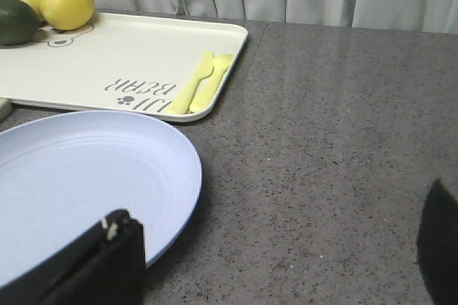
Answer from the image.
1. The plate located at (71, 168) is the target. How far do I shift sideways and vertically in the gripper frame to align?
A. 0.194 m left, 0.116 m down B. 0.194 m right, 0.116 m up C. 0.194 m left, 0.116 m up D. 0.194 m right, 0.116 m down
A.
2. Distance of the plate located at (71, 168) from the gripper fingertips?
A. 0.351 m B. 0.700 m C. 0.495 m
A.
